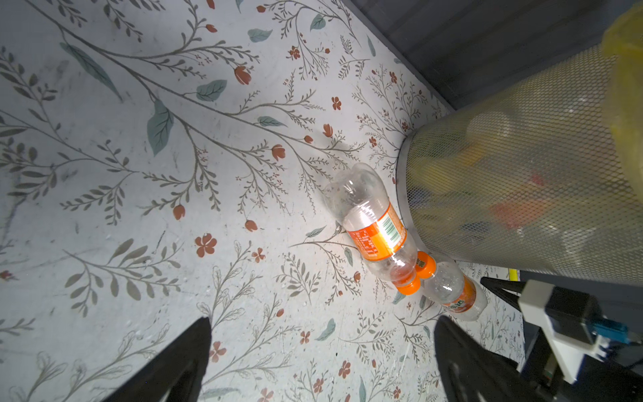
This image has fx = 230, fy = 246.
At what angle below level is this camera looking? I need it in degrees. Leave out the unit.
53
